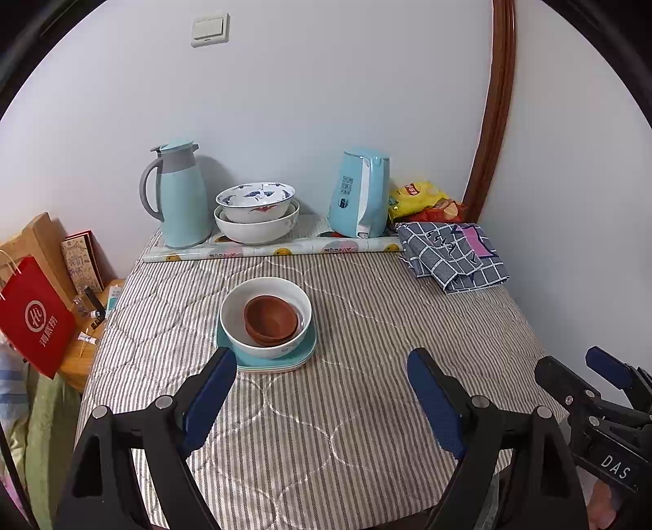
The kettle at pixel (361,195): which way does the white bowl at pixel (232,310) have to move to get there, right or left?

right

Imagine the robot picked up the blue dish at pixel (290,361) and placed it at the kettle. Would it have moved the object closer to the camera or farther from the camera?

farther

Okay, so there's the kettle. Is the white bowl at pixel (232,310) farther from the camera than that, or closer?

closer

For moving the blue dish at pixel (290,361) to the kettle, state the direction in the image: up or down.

up

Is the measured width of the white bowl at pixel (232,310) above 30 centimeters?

no

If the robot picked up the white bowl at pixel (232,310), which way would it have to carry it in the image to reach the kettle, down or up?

up

